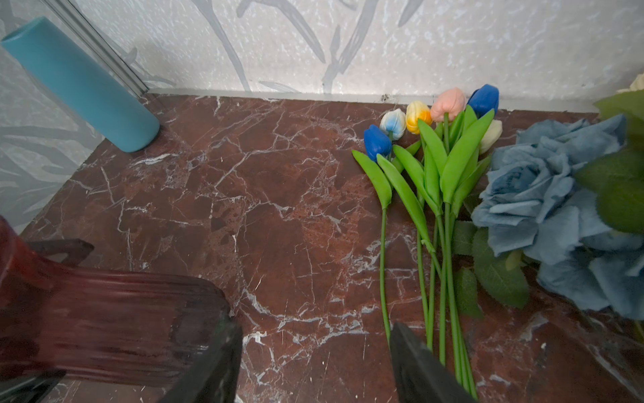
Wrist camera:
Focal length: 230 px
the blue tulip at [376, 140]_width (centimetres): 4
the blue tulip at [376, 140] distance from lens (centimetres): 30
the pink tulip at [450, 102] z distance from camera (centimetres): 28
